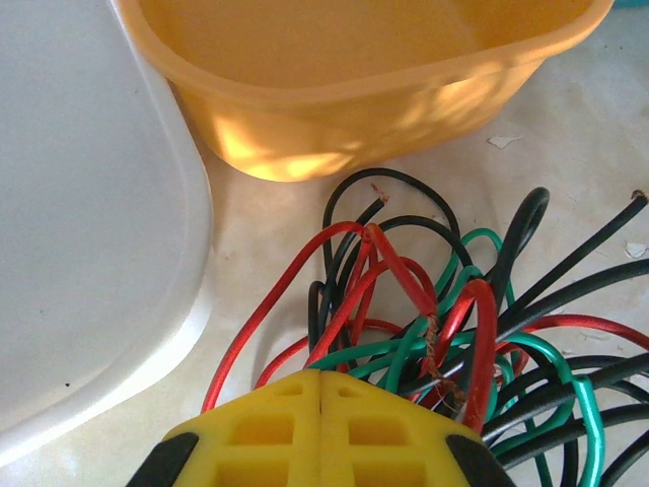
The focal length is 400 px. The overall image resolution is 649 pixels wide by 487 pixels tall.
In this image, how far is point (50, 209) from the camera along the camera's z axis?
0.163 metres

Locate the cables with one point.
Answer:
(436, 335)

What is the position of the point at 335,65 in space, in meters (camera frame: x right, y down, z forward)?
(0.008, -0.088, 0.192)

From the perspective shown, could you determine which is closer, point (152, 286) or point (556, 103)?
point (152, 286)

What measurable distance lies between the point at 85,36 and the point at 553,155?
23.0 centimetres

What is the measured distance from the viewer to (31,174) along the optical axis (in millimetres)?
168

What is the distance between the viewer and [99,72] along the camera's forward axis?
186 millimetres

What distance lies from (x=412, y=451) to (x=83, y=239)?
15.0 centimetres

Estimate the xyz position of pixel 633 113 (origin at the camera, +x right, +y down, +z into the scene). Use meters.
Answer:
(0.153, -0.065, 0.191)

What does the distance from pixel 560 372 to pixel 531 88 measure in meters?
0.153

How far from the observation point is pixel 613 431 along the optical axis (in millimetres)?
141

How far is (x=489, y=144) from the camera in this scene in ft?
0.598

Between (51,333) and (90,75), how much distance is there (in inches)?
4.71

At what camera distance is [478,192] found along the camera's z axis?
17.4cm

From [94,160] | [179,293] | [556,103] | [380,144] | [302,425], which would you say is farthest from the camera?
[556,103]

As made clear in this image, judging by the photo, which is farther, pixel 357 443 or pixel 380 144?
pixel 380 144

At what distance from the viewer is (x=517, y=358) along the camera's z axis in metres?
0.124

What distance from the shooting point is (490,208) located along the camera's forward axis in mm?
171
